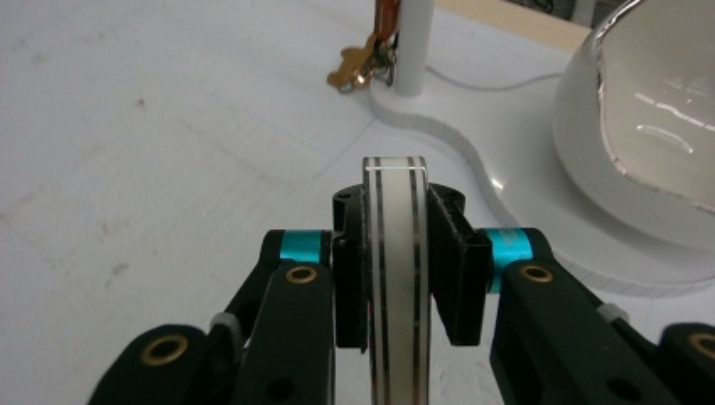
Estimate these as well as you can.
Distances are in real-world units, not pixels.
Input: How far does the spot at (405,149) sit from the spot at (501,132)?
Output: 6.5 cm
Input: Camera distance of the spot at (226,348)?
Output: 6.1 cm
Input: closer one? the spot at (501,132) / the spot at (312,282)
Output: The spot at (312,282)
